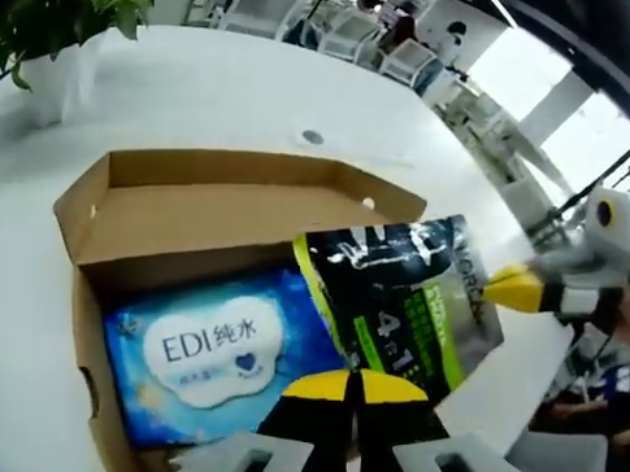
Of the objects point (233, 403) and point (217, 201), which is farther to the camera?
point (217, 201)

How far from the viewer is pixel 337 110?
1.882 feet

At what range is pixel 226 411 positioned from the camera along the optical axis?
0.162m

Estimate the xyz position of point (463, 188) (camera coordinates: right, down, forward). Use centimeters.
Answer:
(38.0, -12.6, 63.3)

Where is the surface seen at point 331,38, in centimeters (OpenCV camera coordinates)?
(7.9, -173.2, 195.7)

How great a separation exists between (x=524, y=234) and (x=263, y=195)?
0.815 meters

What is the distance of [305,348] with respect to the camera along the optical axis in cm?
20.5

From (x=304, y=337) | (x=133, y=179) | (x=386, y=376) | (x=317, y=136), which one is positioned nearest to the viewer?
(x=386, y=376)

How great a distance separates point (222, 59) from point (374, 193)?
1.693 ft

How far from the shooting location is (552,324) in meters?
0.475

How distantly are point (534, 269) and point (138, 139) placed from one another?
18.73 inches

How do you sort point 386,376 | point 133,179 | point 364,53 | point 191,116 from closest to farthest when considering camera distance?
point 386,376 < point 133,179 < point 191,116 < point 364,53

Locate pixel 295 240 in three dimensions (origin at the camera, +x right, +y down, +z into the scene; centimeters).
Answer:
(-0.9, 0.2, 12.6)

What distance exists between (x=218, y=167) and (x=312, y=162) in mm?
122

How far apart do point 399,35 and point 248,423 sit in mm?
3226

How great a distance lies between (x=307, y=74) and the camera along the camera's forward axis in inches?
25.49

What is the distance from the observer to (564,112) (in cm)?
261.5

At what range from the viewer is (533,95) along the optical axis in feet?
9.835

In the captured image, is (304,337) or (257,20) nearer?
(304,337)

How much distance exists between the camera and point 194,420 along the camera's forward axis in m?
0.150

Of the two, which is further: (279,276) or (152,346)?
(279,276)

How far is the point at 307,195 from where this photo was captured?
325 millimetres

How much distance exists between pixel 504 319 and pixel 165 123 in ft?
2.150
